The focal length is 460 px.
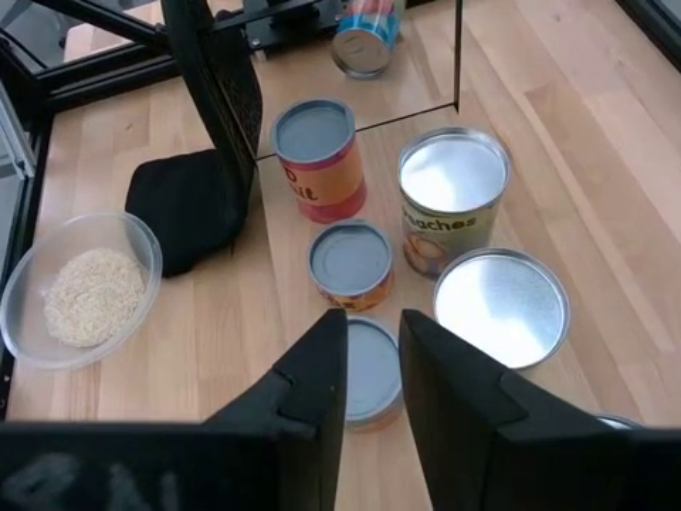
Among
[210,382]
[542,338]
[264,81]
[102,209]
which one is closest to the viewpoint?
[542,338]

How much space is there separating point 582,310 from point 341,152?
0.232 metres

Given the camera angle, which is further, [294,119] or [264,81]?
[264,81]

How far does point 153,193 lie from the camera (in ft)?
1.586

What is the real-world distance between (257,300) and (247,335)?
35 millimetres

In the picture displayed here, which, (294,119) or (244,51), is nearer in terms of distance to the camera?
(294,119)

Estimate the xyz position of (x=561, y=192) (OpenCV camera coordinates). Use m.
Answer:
(0.205, -0.059, 0.431)

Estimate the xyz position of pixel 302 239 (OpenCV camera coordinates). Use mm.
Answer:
(-33, -14, 399)

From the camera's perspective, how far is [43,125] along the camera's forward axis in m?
0.601

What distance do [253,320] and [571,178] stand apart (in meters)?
0.327

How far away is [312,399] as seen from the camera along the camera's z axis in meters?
0.063

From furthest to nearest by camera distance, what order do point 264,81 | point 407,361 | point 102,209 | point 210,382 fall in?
point 264,81 → point 102,209 → point 210,382 → point 407,361

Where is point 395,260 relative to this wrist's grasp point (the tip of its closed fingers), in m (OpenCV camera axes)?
(0.037, -0.014, 0.268)

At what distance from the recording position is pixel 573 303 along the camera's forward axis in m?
0.379

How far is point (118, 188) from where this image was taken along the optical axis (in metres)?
0.530

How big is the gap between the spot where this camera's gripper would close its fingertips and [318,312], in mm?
255

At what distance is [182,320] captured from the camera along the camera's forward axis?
0.431 m

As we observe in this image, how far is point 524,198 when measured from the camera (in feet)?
1.424

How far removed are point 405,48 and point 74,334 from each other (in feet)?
1.594

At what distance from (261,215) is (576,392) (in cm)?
31.8

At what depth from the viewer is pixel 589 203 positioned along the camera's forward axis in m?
0.420

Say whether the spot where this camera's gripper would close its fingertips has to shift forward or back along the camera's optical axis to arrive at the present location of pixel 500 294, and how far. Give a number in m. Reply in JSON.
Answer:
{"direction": "forward", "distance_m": 0.140}

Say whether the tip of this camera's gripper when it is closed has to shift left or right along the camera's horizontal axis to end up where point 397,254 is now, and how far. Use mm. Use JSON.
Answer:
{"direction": "right", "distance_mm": 39}

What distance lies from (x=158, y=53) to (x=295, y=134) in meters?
0.380

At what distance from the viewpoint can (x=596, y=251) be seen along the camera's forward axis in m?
0.397

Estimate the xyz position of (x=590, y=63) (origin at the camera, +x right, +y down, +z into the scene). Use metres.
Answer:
(0.273, -0.210, 0.502)

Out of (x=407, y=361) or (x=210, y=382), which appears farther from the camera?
(x=210, y=382)
